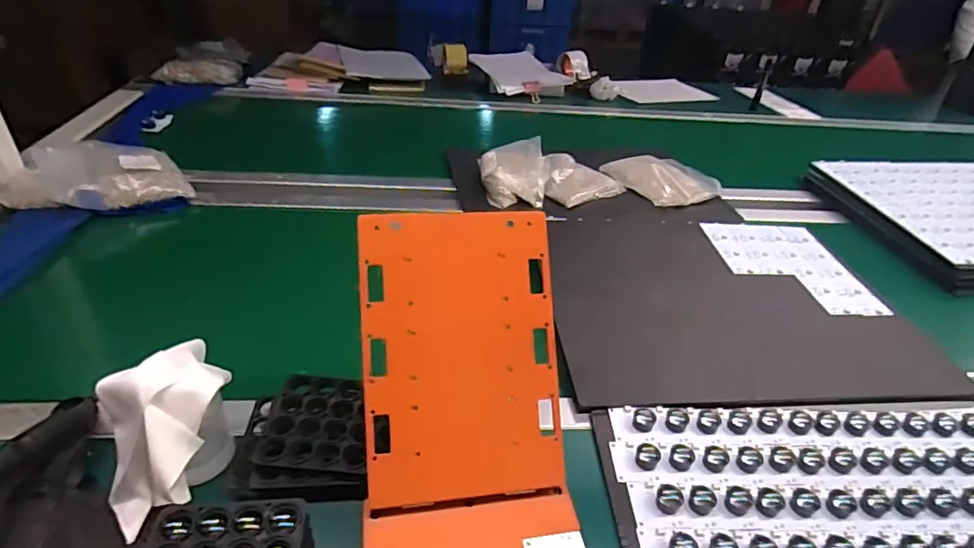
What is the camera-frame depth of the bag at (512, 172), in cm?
95.2
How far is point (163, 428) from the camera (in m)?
0.386
